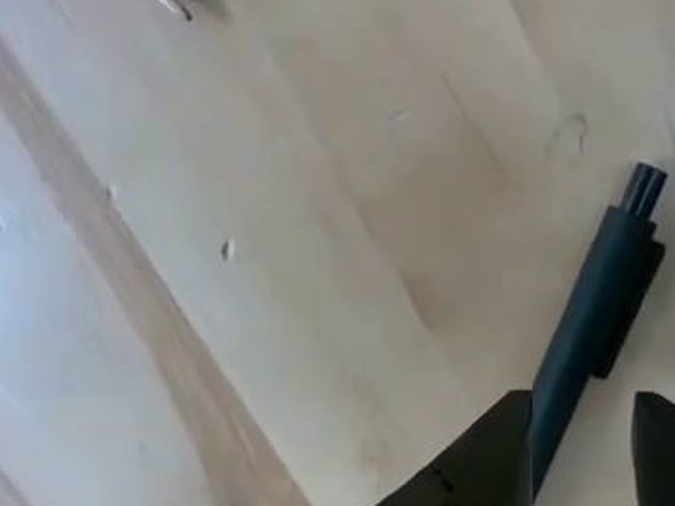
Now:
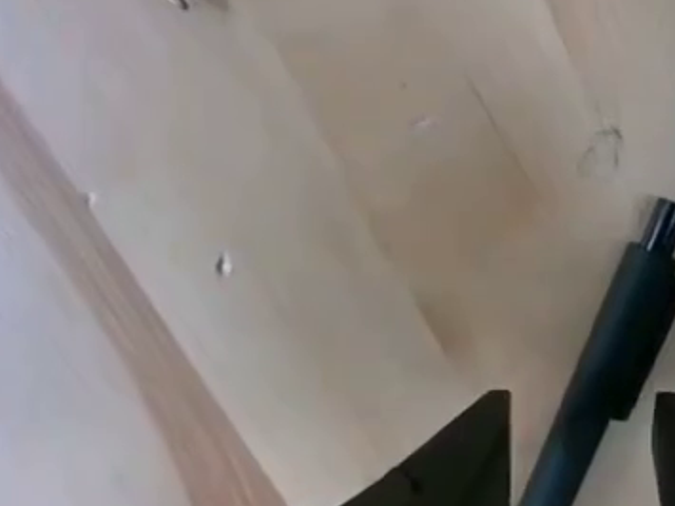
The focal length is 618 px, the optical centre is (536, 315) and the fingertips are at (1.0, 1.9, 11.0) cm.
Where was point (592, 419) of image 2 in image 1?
[573, 376]
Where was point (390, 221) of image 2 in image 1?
[376, 207]
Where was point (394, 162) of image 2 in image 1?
[378, 153]
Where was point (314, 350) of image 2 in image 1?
[311, 329]
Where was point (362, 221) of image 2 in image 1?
[351, 209]
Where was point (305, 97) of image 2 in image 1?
[297, 97]
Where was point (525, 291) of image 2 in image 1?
[503, 270]
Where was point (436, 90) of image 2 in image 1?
[413, 86]
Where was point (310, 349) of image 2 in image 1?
[308, 327]
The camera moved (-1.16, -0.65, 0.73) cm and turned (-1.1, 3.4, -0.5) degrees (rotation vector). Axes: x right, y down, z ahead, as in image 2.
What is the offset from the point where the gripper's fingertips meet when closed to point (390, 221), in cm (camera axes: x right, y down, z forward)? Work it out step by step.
Same point in image 1: (376, 207)
Lens distortion: small
Corrected for the turn = (376, 207) rotated by (1.1, -3.4, 0.5) degrees = (337, 191)
Disparity in x = 337 - 390 = -53 px
Pixels from centre = 337 - 536 = -199 px
Depth = (focal length * move right - pixels from centre * move ahead) / disparity = (618 * (-1.16) - (-199) * 0.73) / (-53) = (-716.88 - (-145.27)) / (-53) = -571.61 / (-53) = 10.8 cm
Right of the camera = (x - centre x) * depth / focal length = (390 - 536) * 10.8 / 618 = -2.6 cm
Down from the camera = (y - centre y) * depth / focal length = (221 - 315) * 10.8 / 618 = -1.6 cm
From the fingertips = (right, down, depth) - fingertips = (-2.6, -1.6, 10.8) - (1.0, 1.9, 11.0) = (-3.6, -3.5, -0.2) cm
If I closed now, would that point be between the fingertips? no
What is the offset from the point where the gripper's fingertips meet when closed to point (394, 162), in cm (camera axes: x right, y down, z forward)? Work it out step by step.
Same point in image 1: (378, 153)
Lens distortion: small
Corrected for the turn = (378, 153) rotated by (1.1, -3.4, 0.5) degrees = (339, 136)
Disparity in x = 339 - 394 = -55 px
Pixels from centre = 339 - 536 = -197 px
Depth = (focal length * move right - pixels from centre * move ahead) / disparity = (618 * (-1.16) - (-197) * 0.73) / (-55) = (-716.88 - (-143.81)) / (-55) = -573.07 / (-55) = 10.4 cm
Right of the camera = (x - centre x) * depth / focal length = (394 - 536) * 10.4 / 618 = -2.4 cm
Down from the camera = (y - centre y) * depth / focal length = (162 - 315) * 10.4 / 618 = -2.6 cm
From the fingertips = (right, down, depth) - fingertips = (-2.4, -2.6, 10.4) - (1.0, 1.9, 11.0) = (-3.4, -4.5, -0.6) cm
If I closed now, would that point be between the fingertips? no
